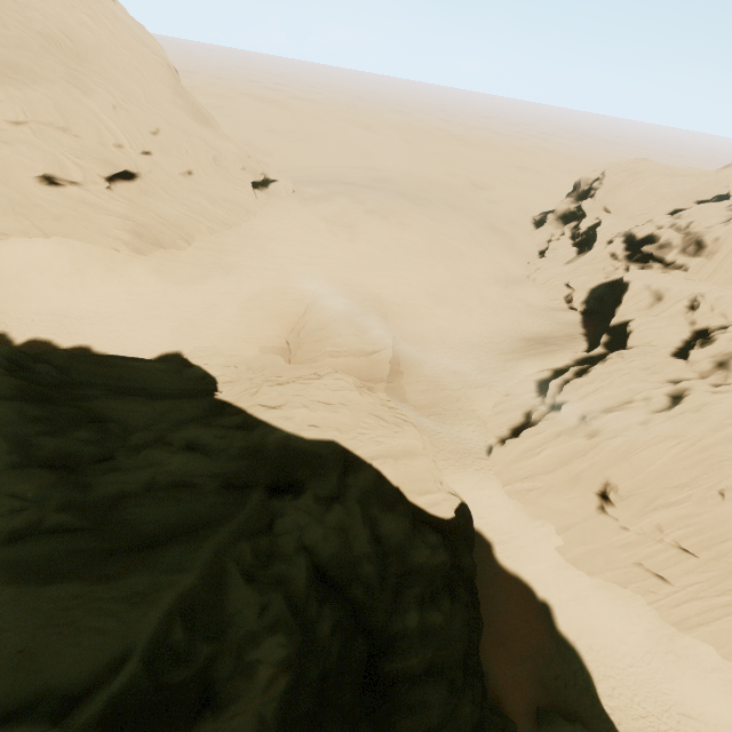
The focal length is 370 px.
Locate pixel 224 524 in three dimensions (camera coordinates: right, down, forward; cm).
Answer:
(-430, 483, 1115)

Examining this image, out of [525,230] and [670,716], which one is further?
[525,230]

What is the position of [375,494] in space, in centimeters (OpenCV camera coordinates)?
(37, 491, 1396)

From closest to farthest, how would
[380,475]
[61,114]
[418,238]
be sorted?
1. [380,475]
2. [61,114]
3. [418,238]

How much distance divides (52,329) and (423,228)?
142ft

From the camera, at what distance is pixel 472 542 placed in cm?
1703

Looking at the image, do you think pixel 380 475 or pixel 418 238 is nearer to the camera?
pixel 380 475

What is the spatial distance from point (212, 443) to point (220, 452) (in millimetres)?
483

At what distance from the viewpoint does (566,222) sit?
6738cm

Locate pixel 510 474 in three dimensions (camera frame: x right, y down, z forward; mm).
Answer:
(10284, 7683, 26016)

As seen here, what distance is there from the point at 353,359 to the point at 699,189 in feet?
202

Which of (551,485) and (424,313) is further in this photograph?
(424,313)

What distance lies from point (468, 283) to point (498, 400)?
19167 millimetres

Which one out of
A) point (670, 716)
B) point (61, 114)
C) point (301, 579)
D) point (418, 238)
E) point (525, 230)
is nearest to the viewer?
point (301, 579)

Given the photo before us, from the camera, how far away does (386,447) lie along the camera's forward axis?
48.3ft

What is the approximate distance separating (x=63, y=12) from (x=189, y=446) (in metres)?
42.0

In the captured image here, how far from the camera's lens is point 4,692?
23.7 feet

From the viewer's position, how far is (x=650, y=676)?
2133 centimetres

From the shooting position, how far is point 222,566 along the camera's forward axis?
10031mm

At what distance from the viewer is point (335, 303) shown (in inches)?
1197

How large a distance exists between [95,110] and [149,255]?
1202cm

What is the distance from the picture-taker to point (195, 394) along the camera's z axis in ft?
54.8

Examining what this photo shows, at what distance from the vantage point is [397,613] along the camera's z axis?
487 inches
